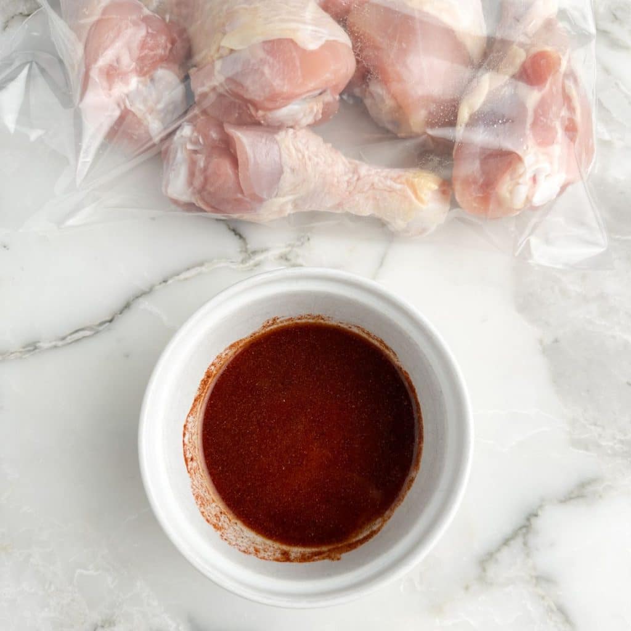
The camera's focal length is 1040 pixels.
Can u tell how long the raw chicken drumstick at (291, 177) is
Reply in plain English. A ruler laid along the raw chicken drumstick at (291, 177) would read about 11.0 cm.
For my lab report, what is the width of the bowl rim at (448, 499)? Reply in plain English. Width-wise, the bowl rim at (448, 499) comes in at 11.5 cm.
how wide the white ceramic bowl at (421, 495) is? Reply in plain English. The white ceramic bowl at (421, 495) has a width of 11.6 cm.
